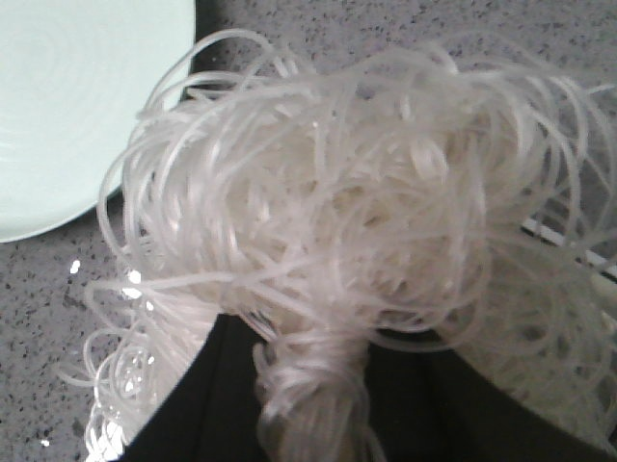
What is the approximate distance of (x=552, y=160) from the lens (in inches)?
7.55

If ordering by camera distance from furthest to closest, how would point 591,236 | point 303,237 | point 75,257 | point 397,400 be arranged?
point 75,257 > point 591,236 > point 303,237 > point 397,400

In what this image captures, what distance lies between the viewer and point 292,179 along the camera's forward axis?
0.362 feet

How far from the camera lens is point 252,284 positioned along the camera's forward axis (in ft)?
0.34

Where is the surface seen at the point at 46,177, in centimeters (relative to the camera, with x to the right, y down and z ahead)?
(-12.2, -2.0, 22.6)

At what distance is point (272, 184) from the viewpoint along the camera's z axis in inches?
4.33

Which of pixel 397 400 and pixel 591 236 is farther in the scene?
pixel 591 236

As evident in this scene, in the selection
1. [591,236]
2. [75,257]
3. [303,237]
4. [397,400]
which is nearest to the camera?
[397,400]

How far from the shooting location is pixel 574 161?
7.68 inches

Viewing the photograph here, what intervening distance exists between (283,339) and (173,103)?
0.15 metres

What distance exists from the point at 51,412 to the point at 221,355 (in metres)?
0.16

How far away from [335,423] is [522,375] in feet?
0.20

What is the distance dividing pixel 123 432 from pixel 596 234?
0.19m

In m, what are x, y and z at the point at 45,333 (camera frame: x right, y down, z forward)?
(-0.117, 0.051, 0.216)

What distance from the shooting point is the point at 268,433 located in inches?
3.35

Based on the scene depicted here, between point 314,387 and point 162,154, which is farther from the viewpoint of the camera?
point 162,154

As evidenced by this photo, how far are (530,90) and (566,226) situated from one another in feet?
0.19

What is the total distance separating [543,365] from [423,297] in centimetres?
4.7

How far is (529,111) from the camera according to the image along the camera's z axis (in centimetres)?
12.5

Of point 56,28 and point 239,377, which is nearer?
point 239,377

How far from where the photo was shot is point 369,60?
21.3 cm

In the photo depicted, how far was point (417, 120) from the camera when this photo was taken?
11.5 centimetres

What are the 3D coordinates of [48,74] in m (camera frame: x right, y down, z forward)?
(-0.125, -0.071, 0.234)
